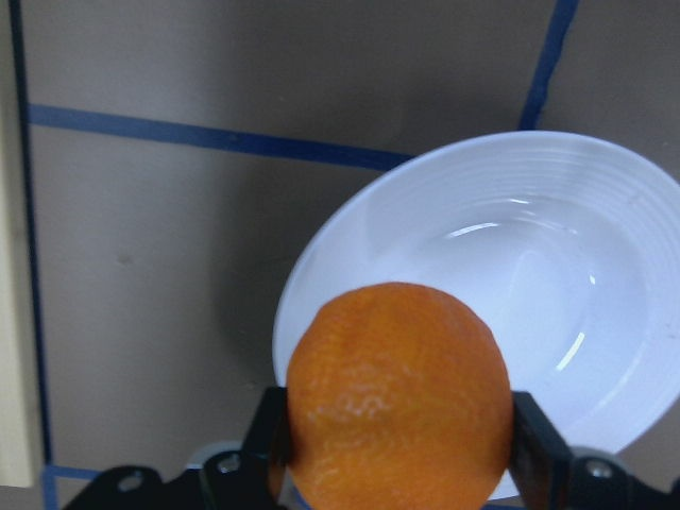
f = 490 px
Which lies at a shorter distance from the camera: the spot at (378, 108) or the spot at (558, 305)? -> the spot at (378, 108)
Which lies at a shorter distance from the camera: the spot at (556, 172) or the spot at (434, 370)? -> the spot at (434, 370)
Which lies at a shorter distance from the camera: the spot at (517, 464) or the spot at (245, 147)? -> the spot at (517, 464)
